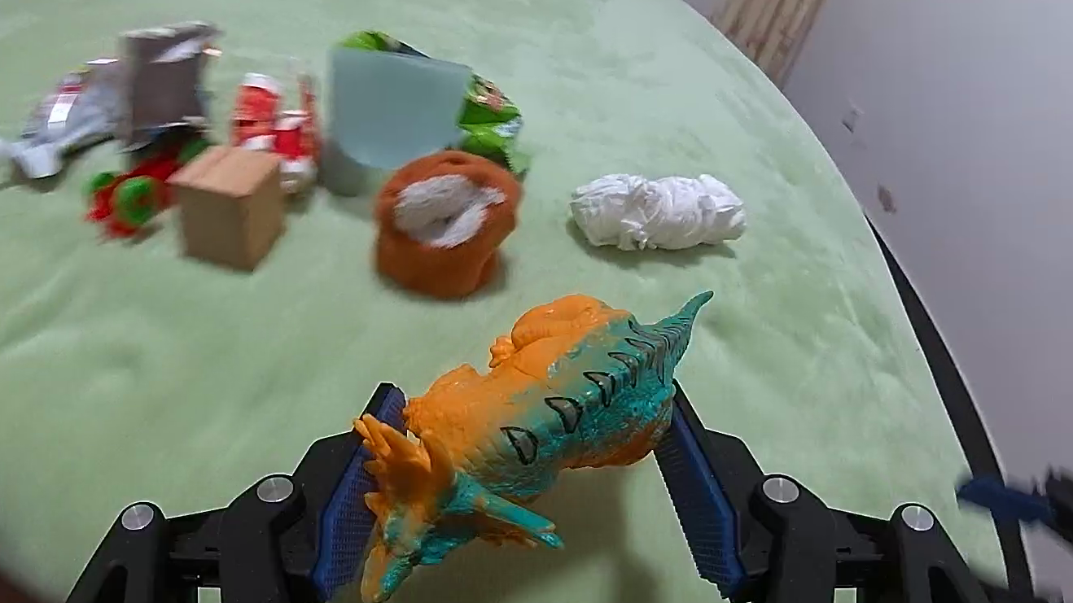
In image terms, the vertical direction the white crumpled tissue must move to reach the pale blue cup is up.
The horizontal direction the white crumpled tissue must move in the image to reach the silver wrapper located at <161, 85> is left.
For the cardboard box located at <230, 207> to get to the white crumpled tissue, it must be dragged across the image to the right.
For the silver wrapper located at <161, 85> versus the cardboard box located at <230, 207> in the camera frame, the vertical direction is up.
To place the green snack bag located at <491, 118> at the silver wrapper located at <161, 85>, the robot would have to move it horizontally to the left in the image.
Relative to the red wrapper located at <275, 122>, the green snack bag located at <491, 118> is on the right in the image.
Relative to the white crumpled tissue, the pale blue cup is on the left in the image.
